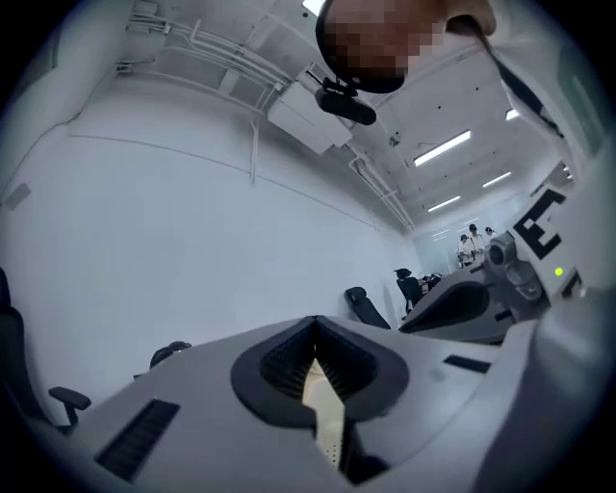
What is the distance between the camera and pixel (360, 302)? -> 4.5 ft
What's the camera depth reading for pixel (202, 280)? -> 2.2 ft
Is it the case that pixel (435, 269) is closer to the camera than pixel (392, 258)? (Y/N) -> N
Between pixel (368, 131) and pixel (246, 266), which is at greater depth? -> Pixel (368, 131)
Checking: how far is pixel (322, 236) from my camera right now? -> 5.0 ft
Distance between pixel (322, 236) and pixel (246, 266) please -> 2.9 ft
